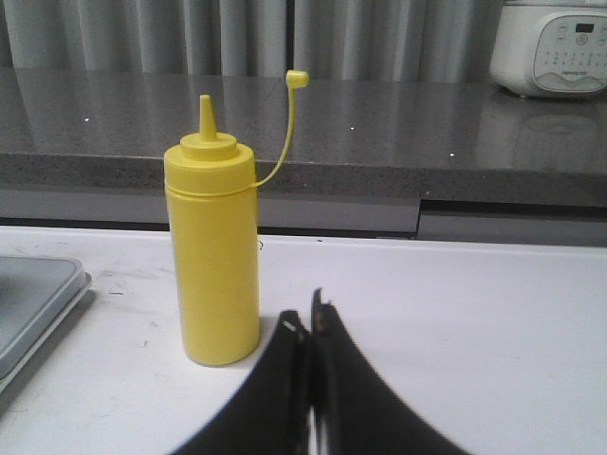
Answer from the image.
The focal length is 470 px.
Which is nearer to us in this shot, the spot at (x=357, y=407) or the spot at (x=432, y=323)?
the spot at (x=357, y=407)
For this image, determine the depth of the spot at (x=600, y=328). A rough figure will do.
about 17 inches
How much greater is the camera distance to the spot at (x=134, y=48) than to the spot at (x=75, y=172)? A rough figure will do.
about 23 inches
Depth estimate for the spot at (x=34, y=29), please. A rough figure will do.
about 43 inches
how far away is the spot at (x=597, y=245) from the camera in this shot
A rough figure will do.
about 22 inches
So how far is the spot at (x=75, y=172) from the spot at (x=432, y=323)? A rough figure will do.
about 17 inches
